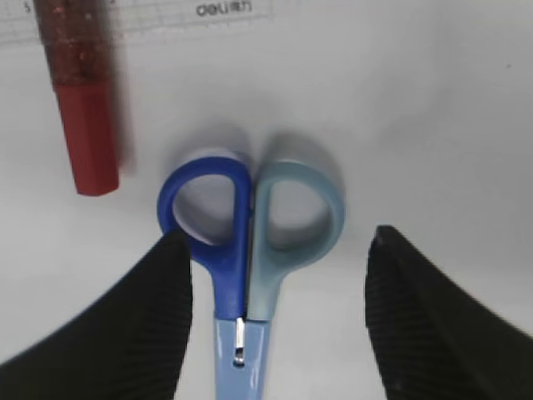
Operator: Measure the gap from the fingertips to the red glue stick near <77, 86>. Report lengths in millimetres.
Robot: The red glue stick near <77, 86> lies roughly 62 millimetres from the fingertips.
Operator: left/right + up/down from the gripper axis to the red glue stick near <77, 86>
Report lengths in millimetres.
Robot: The sideways and vertical offset from the gripper's axis to the red glue stick near <77, 86> is 49 millimetres left and 34 millimetres up.
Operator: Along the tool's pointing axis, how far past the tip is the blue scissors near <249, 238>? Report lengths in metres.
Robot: Counting only the direction the gripper points, the blue scissors near <249, 238> is ahead of the jaw tips by 0.024 metres.
